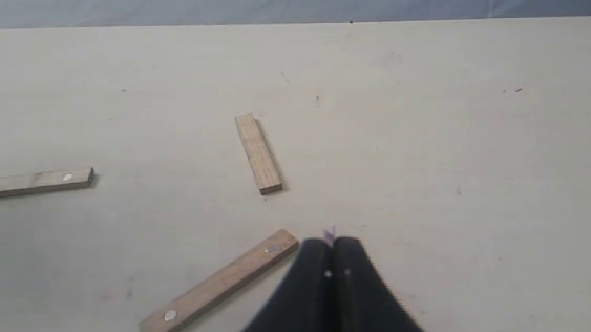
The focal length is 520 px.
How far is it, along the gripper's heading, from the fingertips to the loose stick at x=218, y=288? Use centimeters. about 17.6 centimeters
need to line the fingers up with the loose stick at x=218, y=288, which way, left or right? left
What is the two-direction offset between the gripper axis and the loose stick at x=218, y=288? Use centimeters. left by 7.1 centimeters, down by 13.1 centimeters
